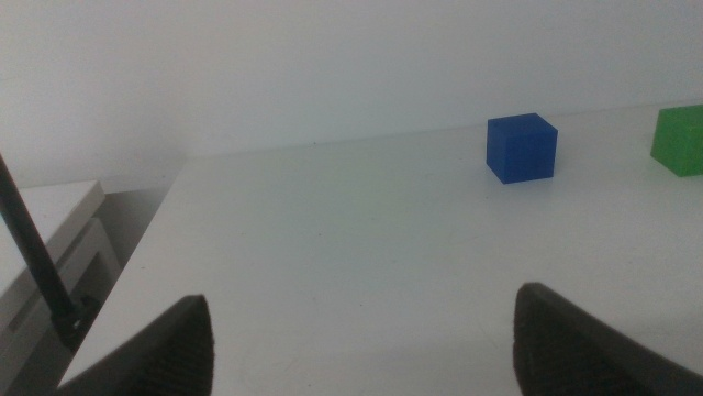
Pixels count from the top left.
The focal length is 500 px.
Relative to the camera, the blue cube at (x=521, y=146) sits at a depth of 48.6 centimetres.
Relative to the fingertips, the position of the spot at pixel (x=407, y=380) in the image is lower.
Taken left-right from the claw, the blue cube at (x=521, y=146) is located 16.2 centimetres right.
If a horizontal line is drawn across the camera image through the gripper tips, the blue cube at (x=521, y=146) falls above it.
